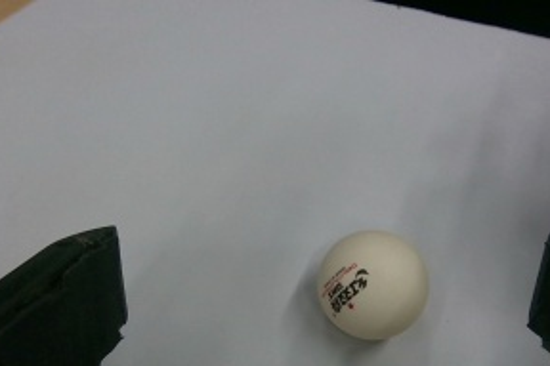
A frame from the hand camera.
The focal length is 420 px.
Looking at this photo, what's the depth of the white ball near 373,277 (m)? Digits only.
0.135

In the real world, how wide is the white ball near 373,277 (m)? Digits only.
0.038

